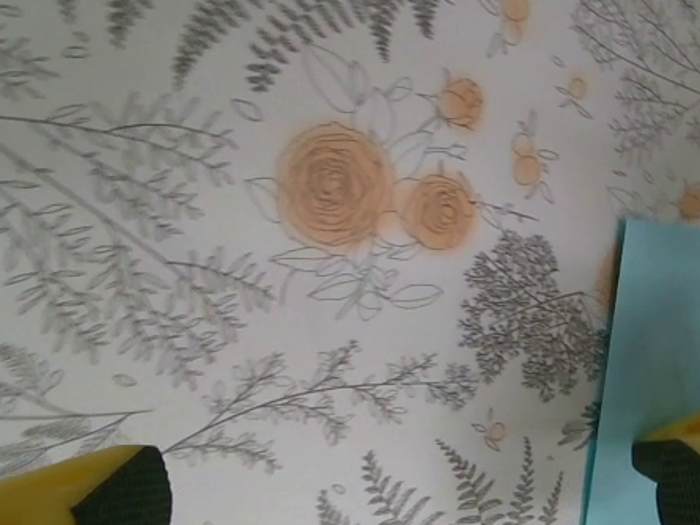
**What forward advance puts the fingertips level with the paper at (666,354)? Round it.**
7 inches.

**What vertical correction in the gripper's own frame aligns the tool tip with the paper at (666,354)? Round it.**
Down 4 inches.

